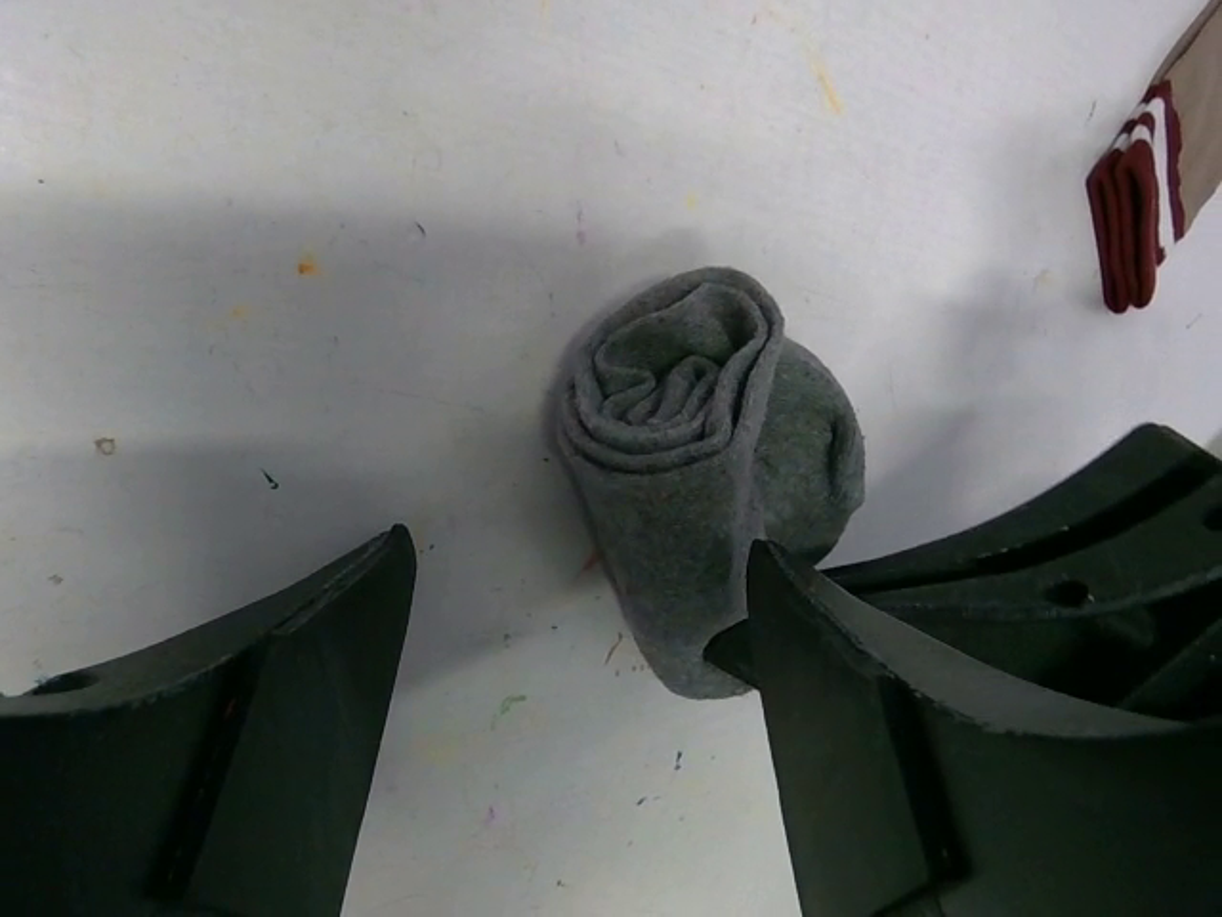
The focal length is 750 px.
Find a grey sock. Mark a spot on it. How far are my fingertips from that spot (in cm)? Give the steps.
Where the fingertips would meet: at (578, 552), depth ~ 14.9 cm
Grey sock: at (711, 438), depth ~ 14.9 cm
Ahead = object depth - fingertip depth = 14.9 - 14.9 = 0.0 cm
Right of the fingertips ~ 2.6 cm
Down from the fingertips ~ -2.3 cm
Total distance = sqrt(ahead**2 + right**2 + down**2) = sqrt(0.0**2 + 2.6**2 + (-2.3)**2) = 3.5 cm
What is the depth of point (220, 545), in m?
0.133
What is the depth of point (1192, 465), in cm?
16.7
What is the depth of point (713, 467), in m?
0.149
